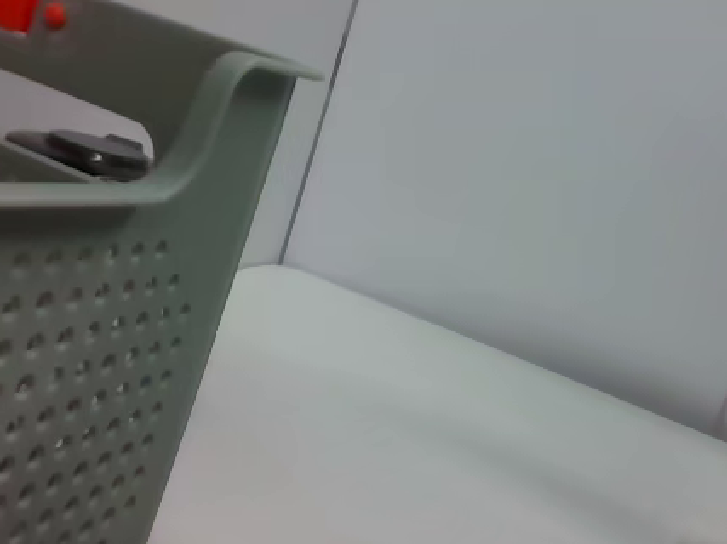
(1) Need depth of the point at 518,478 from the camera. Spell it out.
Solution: Twenty-two inches.
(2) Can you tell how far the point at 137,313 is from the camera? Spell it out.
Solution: Eleven inches.
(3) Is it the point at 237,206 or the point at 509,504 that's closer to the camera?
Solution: The point at 237,206.
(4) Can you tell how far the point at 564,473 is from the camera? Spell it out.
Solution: Twenty-three inches.
